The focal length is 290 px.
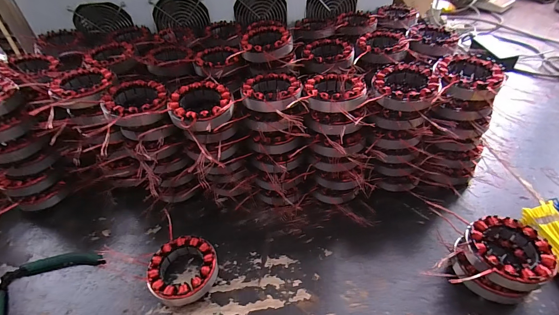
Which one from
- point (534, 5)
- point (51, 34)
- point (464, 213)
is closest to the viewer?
point (464, 213)

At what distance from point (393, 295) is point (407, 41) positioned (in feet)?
1.302

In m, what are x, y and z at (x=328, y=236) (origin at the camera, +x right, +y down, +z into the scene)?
(0.074, 0.118, 0.433)

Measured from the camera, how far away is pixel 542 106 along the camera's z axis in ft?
2.174

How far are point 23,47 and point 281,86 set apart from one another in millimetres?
602

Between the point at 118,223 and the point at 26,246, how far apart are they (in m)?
0.123

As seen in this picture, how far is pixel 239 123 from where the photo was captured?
1.388 ft

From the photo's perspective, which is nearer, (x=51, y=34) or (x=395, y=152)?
(x=395, y=152)

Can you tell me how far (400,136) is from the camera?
40.9 centimetres

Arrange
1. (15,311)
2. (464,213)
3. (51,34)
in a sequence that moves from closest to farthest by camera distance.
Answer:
1. (15,311)
2. (464,213)
3. (51,34)

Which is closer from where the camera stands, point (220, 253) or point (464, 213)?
point (220, 253)

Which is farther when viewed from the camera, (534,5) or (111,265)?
(534,5)

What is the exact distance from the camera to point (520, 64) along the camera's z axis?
0.801 metres

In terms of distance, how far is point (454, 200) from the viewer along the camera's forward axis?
0.472 metres

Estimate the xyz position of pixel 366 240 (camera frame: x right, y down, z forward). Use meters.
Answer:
(0.129, 0.123, 0.428)

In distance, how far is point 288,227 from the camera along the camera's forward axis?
17.60 inches

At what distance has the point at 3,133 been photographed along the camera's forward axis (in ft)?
1.328

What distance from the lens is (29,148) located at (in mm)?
427

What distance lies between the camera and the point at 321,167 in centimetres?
43.6

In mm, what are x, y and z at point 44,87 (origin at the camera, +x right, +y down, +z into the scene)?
(-318, -94, 388)

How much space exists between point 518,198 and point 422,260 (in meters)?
0.213

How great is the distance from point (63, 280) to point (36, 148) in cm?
20.1

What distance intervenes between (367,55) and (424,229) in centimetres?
30.0
